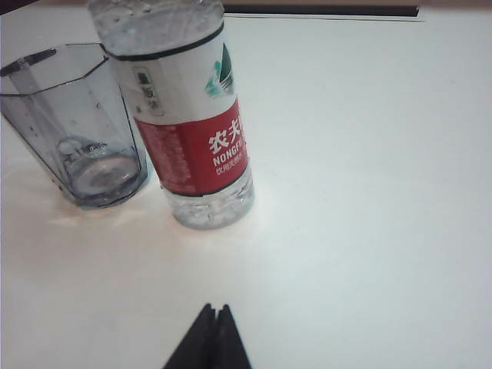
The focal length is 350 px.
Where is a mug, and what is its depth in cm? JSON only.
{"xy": [73, 123], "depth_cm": 21.9}
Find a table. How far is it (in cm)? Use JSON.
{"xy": [368, 192], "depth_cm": 25.0}
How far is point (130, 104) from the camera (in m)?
0.182
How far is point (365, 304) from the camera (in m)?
0.189
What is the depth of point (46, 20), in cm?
72.0
